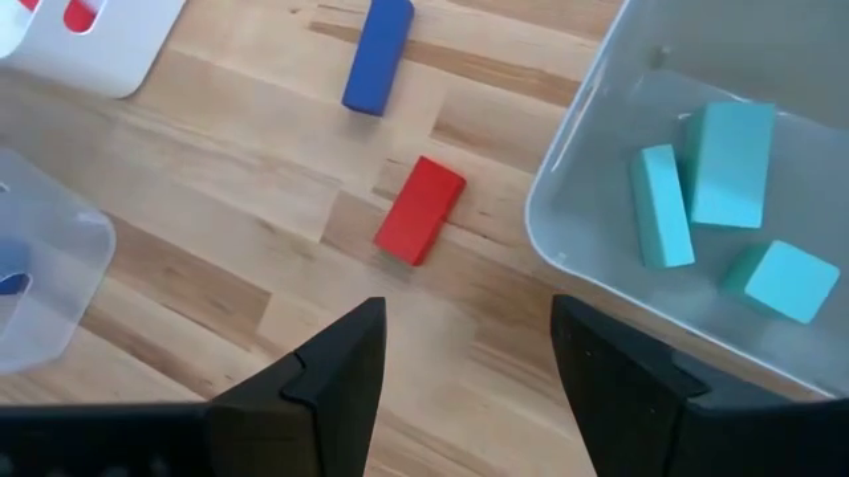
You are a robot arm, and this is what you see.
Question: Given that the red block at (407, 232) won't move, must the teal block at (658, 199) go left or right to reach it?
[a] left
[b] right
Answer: a

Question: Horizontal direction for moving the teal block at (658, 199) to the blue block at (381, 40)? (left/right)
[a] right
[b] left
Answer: b

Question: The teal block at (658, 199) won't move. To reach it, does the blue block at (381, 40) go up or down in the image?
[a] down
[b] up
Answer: a

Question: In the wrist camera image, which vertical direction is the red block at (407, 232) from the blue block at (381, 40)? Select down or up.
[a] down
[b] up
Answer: a

